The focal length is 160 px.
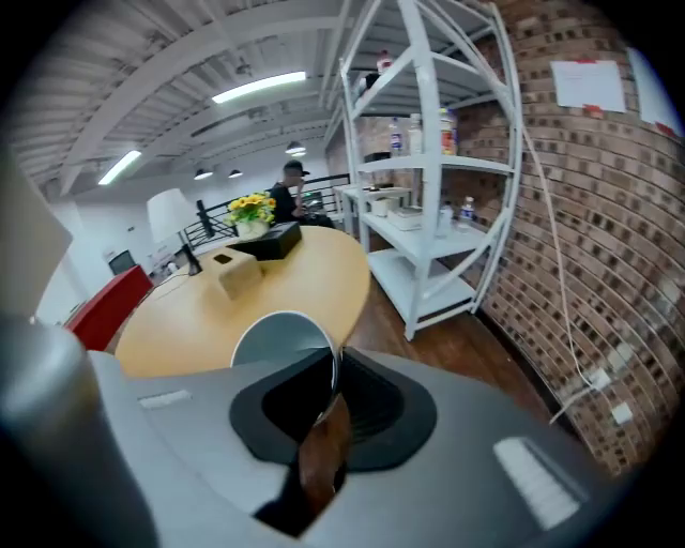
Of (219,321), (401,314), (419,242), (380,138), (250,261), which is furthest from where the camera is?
(380,138)

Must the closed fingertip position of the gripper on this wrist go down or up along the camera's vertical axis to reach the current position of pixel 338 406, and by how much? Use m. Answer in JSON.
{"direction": "down", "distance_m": 0.628}

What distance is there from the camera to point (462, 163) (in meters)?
0.43

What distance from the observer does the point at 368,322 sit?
3.659 feet

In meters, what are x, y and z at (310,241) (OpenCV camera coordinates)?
(-0.123, -0.124, 0.634)

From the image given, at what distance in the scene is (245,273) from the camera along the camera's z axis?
394 mm

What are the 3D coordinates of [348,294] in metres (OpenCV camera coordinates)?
(0.014, 0.048, 0.343)

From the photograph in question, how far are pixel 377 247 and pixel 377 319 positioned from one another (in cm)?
117.2

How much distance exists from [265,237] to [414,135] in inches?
29.54

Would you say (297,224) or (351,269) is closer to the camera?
(351,269)

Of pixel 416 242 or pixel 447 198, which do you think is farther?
pixel 447 198

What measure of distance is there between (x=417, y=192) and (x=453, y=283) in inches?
35.21

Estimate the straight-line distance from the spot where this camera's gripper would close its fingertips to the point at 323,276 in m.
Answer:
0.31

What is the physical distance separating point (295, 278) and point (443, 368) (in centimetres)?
92.2

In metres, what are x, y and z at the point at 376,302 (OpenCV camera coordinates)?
(0.277, 0.241, 1.268)

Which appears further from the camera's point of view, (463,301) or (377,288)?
(377,288)

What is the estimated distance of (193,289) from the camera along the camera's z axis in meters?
0.46

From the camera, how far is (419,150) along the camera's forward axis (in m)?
0.57

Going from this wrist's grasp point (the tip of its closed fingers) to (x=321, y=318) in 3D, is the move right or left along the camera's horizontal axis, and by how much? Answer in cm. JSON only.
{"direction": "left", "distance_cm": 3.1}

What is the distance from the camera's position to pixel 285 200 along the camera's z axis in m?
1.38

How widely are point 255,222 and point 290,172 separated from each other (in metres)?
1.11

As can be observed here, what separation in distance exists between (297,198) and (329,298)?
4.613 ft

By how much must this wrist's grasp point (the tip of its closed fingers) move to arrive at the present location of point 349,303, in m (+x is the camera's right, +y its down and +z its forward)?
(0.023, 0.009, 0.214)

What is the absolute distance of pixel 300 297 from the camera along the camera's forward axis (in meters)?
0.36

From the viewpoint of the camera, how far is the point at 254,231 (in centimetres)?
56.6

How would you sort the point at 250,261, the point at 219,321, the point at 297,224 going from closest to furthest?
the point at 219,321 → the point at 250,261 → the point at 297,224

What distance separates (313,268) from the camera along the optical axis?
456 millimetres
